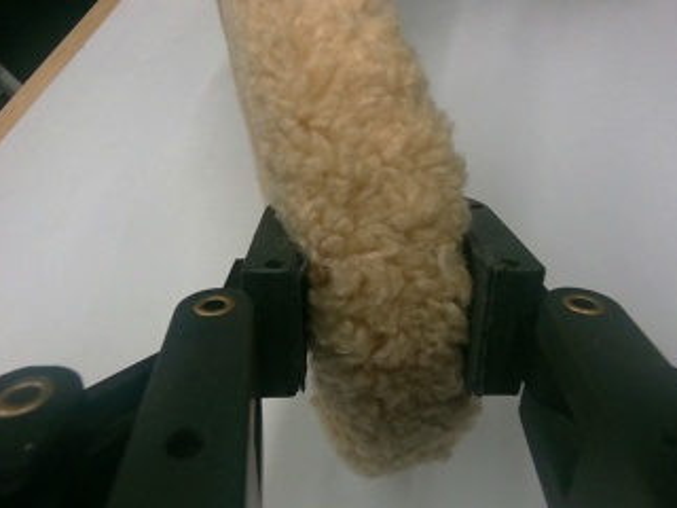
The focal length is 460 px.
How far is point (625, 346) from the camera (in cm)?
6.9
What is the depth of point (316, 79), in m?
0.096
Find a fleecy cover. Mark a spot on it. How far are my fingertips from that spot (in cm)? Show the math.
Where the fingertips would meet: at (365, 234), depth ~ 10.8 cm
Fleecy cover: at (362, 212), depth ~ 9.1 cm
Forward = object depth - fingertip depth = 9.1 - 10.8 = -1.7 cm
Right of the fingertips ~ -0.1 cm
Down from the fingertips ~ -0.4 cm
Distance = sqrt(forward**2 + right**2 + down**2) = sqrt((-1.7)**2 + (-0.1)**2 + (-0.4)**2) = 1.7 cm
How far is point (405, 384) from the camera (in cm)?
9.5
